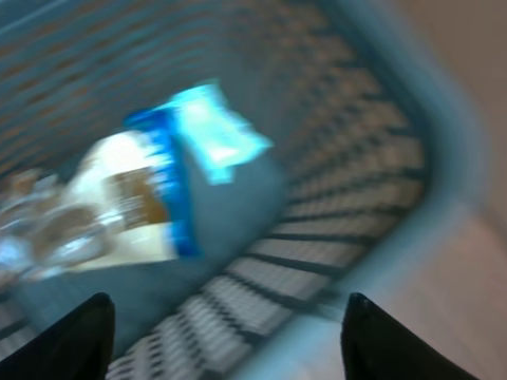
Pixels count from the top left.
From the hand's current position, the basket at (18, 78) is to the left.
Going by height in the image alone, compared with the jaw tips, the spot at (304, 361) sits lower.
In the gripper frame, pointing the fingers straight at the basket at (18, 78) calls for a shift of 18 centimetres left and 3 centimetres up.
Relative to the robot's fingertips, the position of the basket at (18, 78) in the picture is higher.
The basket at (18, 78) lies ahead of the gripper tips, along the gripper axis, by 24 centimetres.
